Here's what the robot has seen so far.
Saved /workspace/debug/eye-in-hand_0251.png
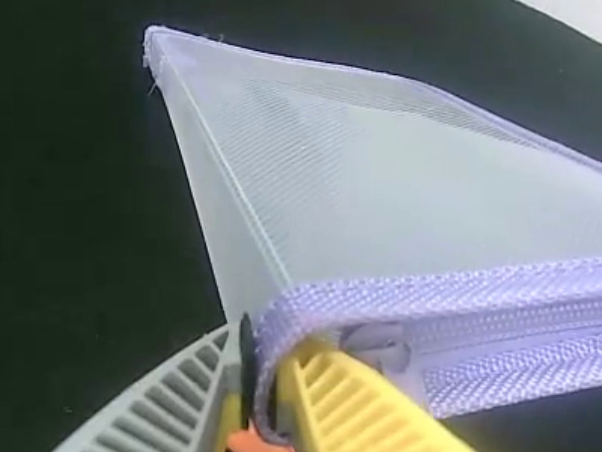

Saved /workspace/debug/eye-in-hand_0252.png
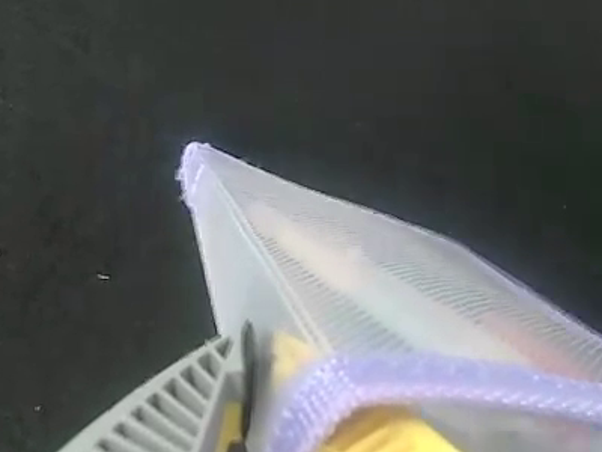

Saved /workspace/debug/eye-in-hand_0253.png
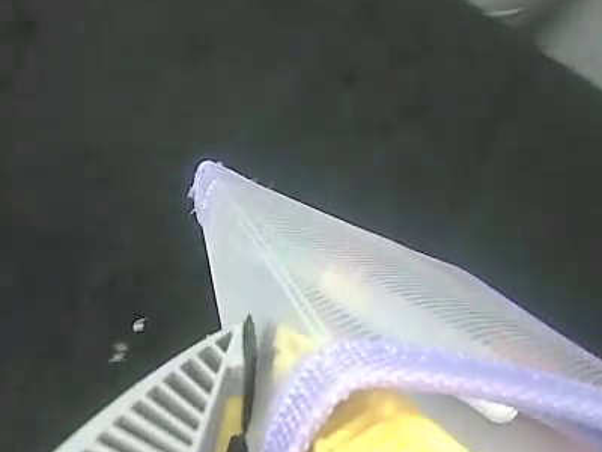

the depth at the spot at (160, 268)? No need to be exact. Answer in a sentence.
It's about 317 mm away.
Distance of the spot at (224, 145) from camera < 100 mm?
no
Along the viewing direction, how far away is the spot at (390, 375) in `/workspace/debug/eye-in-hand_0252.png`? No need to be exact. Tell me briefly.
Somewhere near 103 mm.
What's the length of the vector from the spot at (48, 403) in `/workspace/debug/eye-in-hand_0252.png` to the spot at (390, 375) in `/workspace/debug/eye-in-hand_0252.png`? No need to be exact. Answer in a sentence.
The distance is about 233 mm.
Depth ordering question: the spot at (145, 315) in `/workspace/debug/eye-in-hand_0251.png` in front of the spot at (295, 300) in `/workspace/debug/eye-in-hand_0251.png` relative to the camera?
no
